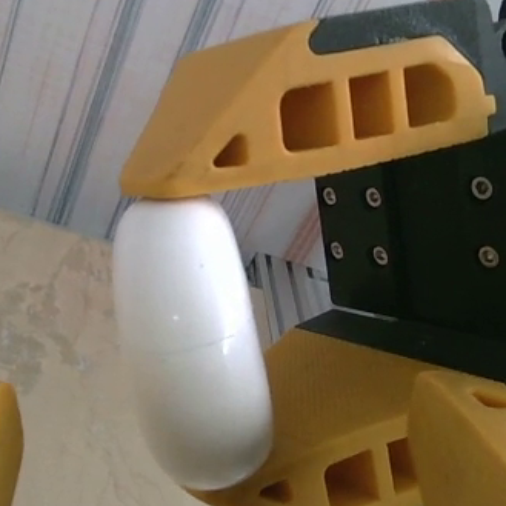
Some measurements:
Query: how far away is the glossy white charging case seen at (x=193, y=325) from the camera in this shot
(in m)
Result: Along the camera's viewing axis, the glossy white charging case seen at (x=193, y=325) is 0.080 metres out.
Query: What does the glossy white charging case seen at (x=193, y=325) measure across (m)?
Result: The glossy white charging case seen at (x=193, y=325) has a width of 0.018 metres.
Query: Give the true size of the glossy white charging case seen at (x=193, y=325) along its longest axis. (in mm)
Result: The length of the glossy white charging case seen at (x=193, y=325) is about 42 millimetres.
